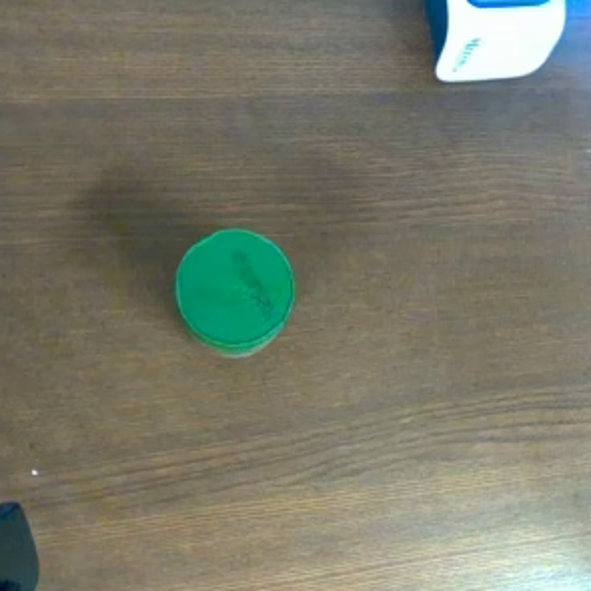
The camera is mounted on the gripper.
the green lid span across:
63 millimeters
